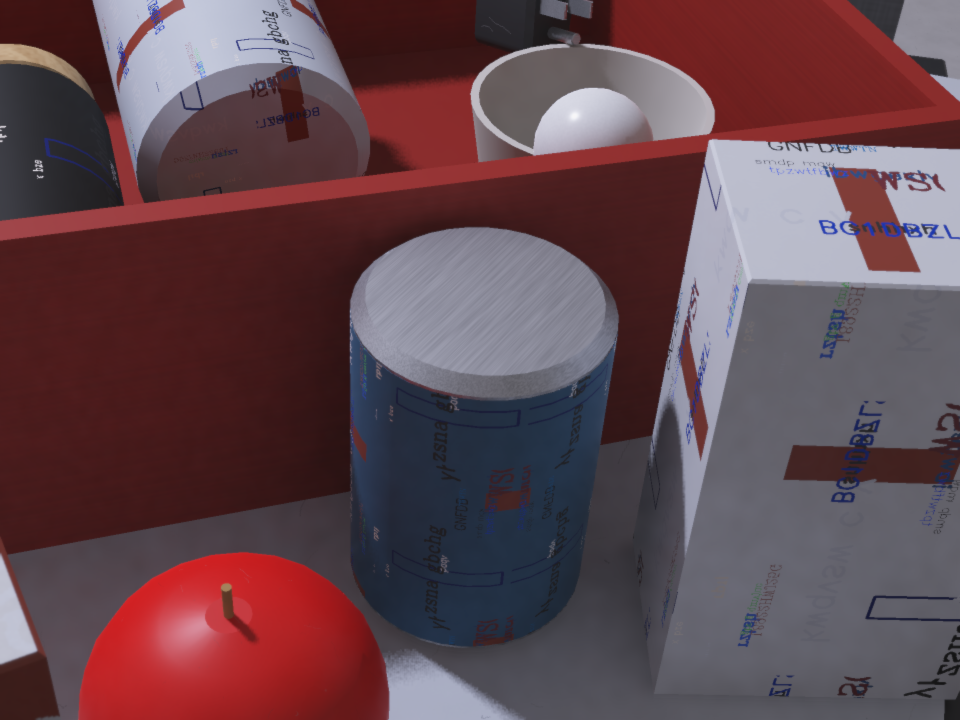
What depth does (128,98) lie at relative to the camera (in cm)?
49.0

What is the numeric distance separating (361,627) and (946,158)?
0.19 m

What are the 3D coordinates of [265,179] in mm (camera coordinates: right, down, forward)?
(-76, -64, 492)

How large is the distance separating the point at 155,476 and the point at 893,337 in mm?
234

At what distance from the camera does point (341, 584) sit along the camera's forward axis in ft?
1.45

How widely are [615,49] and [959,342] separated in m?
0.25

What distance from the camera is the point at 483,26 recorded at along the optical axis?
1.864 feet

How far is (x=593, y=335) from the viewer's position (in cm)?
37.0

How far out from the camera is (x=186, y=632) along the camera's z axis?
334 mm

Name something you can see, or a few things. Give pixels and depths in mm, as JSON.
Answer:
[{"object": "box", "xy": [810, 431], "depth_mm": 347}]

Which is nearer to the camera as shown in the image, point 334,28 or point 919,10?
point 334,28

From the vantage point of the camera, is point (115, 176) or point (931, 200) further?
point (115, 176)

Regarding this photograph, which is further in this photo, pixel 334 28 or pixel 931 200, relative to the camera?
pixel 334 28

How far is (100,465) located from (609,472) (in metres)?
0.17

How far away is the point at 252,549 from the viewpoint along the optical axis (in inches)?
17.74

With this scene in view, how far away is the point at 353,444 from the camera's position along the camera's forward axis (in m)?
0.40

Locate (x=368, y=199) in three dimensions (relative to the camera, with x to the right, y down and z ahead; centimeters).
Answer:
(-3.2, -4.6, 39.8)

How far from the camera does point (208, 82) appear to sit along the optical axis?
46.1 centimetres
